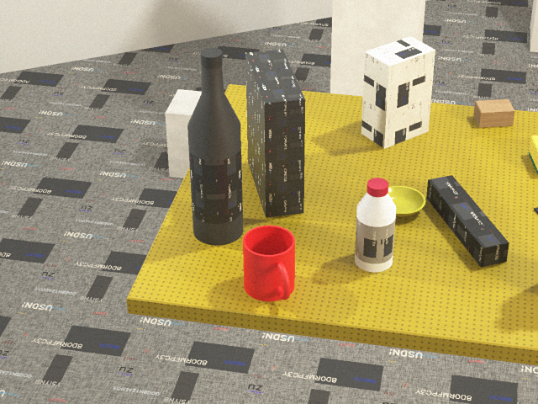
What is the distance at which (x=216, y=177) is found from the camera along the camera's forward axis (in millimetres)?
1615

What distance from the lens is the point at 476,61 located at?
4151mm

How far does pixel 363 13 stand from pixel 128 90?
1.200 metres

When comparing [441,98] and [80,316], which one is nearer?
[80,316]

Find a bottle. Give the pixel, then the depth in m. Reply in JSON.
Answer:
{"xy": [375, 227], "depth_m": 1.584}

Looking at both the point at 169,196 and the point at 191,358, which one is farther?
the point at 169,196

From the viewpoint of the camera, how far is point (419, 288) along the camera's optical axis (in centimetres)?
159.8

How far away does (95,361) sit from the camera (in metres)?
2.832

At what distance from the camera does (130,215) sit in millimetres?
3358

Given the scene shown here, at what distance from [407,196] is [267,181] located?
23.2cm

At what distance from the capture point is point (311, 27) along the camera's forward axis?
439.9 cm

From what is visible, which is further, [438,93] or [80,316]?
[438,93]

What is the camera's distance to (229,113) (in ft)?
5.197

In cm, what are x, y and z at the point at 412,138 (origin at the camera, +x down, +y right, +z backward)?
(-10.9, 24.6, -193.4)

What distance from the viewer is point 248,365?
281.6cm

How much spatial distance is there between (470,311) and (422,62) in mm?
488

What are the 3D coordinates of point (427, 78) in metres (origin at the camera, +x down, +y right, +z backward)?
(-0.206, 0.265, -1.885)

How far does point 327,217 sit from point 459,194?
8.09 inches
